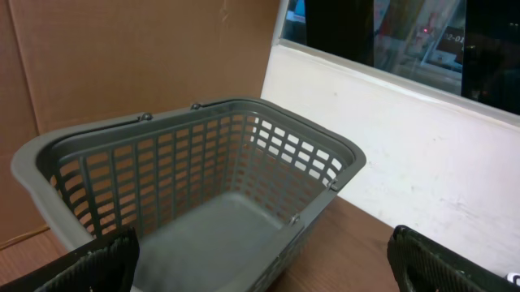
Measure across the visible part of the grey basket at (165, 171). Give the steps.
Physical size: about 32.6 cm
Opposite edges: (31, 195), (335, 195)
Size in pixels = 335 - 31 = 304 px
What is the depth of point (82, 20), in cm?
40.2
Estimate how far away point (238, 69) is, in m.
0.74
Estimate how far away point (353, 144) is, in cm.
48.1
